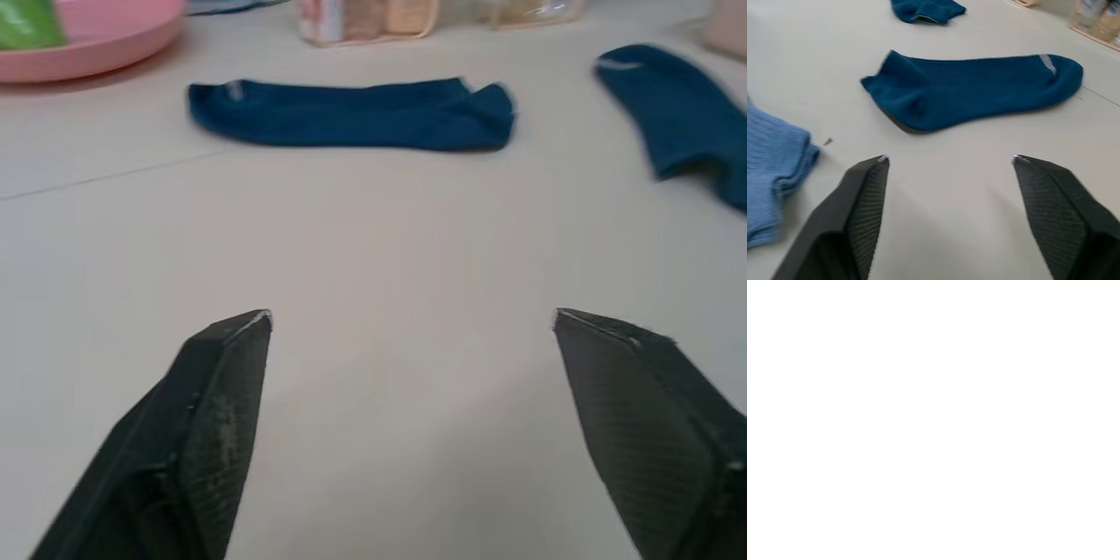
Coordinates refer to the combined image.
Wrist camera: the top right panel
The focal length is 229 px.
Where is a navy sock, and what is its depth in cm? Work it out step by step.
Position in the image: (968, 87)
Endpoints: (866, 91), (1071, 95)
Size in pixels = √((1071 - 866)² + (95 - 91)²) = 205 px
Actual size ≈ 18.8 cm
Distance = focal length · actual size / size in pixels = 229 · 18.8 / 205 = 21.0 cm
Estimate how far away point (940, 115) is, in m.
0.178
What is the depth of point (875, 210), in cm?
8.1
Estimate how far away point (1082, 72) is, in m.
0.225
